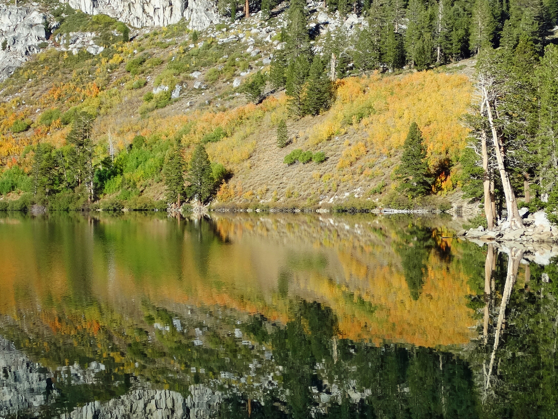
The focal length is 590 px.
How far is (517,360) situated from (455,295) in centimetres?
756

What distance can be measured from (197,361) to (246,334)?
2.72 metres

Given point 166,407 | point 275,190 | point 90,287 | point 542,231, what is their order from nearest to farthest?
point 166,407
point 90,287
point 542,231
point 275,190

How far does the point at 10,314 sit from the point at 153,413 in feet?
34.8

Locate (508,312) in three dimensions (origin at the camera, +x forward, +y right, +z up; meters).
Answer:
(19.87, 7.25, -3.26)

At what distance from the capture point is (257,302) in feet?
72.8

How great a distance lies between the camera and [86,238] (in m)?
46.1

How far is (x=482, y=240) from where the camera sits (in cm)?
4019

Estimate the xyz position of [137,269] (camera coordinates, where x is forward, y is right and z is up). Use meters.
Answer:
(29.82, -7.23, -3.07)

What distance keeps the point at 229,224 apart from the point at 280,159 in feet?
74.5

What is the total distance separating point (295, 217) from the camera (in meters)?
61.3

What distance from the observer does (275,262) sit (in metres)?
31.5

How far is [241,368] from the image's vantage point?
48.5 ft

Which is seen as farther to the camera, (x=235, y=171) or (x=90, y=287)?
(x=235, y=171)

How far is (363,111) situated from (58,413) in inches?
2662

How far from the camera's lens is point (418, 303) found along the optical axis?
852 inches

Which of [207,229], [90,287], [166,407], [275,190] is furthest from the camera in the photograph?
[275,190]

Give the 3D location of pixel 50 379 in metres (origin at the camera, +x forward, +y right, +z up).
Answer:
(14.07, -5.50, -4.09)

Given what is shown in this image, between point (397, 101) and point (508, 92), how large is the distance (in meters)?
36.6

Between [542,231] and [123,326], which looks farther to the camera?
[542,231]

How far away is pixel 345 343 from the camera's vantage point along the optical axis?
16.8 meters

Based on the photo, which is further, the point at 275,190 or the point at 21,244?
the point at 275,190

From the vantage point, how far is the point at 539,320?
62.2 ft
